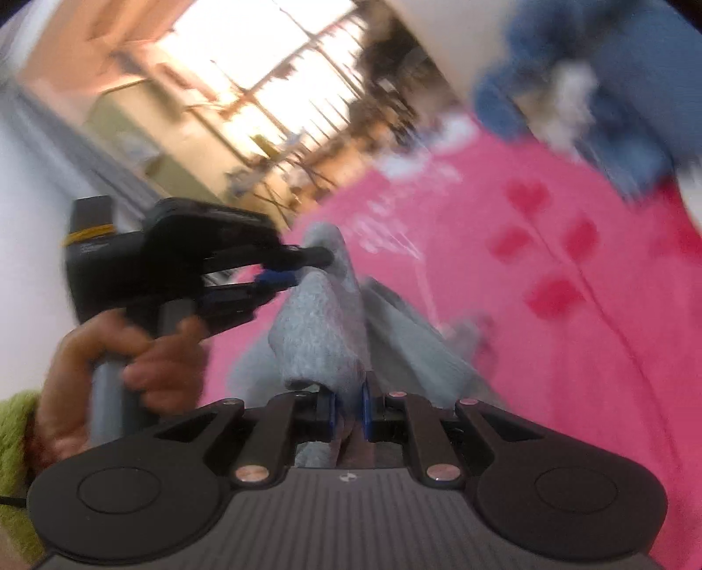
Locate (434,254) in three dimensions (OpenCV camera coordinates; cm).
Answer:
(9.7, -5.2, 36.2)

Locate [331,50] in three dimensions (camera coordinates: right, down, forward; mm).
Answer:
(-153, -2194, 2270)

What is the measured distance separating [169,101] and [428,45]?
1.790 metres

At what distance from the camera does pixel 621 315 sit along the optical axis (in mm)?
174

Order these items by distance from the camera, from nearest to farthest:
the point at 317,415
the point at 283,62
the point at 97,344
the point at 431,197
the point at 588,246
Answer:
the point at 317,415 → the point at 97,344 → the point at 588,246 → the point at 431,197 → the point at 283,62

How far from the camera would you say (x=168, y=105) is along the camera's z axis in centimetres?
180.1

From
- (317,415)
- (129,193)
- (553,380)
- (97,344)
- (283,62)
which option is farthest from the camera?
(283,62)

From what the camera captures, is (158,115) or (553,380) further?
(158,115)

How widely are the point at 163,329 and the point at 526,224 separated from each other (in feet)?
1.072

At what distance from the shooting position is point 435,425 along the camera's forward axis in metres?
0.078

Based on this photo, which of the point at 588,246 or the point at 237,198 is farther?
the point at 237,198

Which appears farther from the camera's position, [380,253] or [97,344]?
[380,253]

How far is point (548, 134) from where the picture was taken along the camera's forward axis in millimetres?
313

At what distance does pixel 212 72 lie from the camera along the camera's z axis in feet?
7.768

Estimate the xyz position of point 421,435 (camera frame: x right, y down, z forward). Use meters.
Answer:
(0.017, 0.032, 0.072)

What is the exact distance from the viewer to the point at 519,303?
0.248 m

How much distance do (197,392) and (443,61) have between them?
5.223 feet

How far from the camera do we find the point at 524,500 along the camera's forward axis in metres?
0.044

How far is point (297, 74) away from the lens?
2.423 m

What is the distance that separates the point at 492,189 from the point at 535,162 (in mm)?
70

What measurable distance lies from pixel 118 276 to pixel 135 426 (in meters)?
0.084

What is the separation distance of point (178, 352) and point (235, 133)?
2.909 metres

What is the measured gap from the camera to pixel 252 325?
579 millimetres
